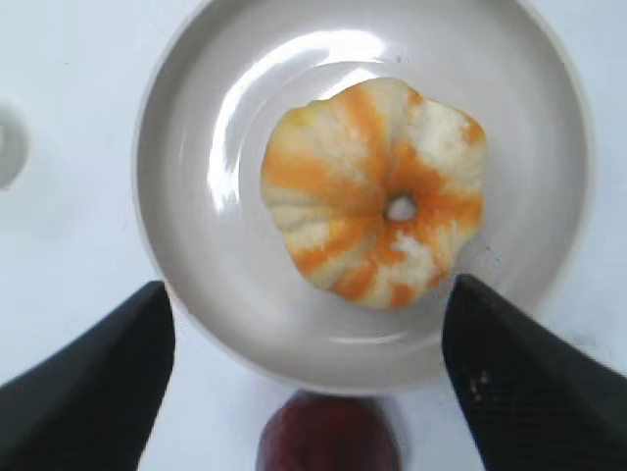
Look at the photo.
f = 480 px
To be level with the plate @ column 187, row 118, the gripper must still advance 0.17 m.
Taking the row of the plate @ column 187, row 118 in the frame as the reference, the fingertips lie below it.
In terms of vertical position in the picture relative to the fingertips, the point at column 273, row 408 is further down.
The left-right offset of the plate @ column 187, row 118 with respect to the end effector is 0.06 m to the left.
